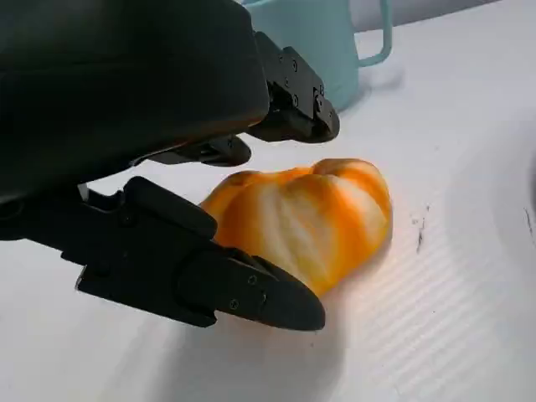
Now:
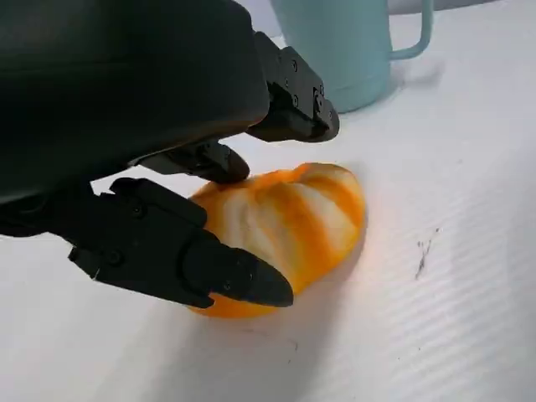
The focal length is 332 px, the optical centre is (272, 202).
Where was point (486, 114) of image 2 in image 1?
[450, 107]
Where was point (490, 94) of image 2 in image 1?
[450, 91]
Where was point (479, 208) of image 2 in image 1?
[461, 185]
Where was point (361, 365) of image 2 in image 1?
[383, 337]
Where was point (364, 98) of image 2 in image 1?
[339, 103]
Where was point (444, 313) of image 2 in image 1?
[450, 278]
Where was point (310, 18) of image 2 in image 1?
[285, 30]
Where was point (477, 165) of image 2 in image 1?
[452, 150]
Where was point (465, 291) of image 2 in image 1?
[464, 256]
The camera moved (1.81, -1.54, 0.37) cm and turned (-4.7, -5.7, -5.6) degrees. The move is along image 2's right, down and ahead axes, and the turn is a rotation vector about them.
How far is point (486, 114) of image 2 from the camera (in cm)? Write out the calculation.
Match in image 1: (450, 107)
Lens distortion: small
Corrected for the turn = (450, 107) rotated by (4.7, 5.7, 5.6) degrees = (511, 91)
Parallax in x = 511 - 486 = 25 px
Pixels from centre = 511 - 272 = 239 px
Depth = (focal length * move right - pixels from centre * move ahead) / parallax = (332 * 1.81 - 239 * 0.37) / 25 = (600.92 - 88.43) / 25 = 512.49 / 25 = 20.5 cm
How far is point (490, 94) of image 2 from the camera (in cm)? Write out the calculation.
Match in image 1: (450, 91)
Lens distortion: small
Corrected for the turn = (450, 91) rotated by (4.7, 5.7, 5.6) degrees = (514, 73)
Parallax in x = 514 - 490 = 24 px
Pixels from centre = 514 - 272 = 242 px
Depth = (focal length * move right - pixels from centre * move ahead) / parallax = (332 * 1.81 - 242 * 0.37) / 24 = (600.92 - 89.54) / 24 = 511.38 / 24 = 21.3 cm
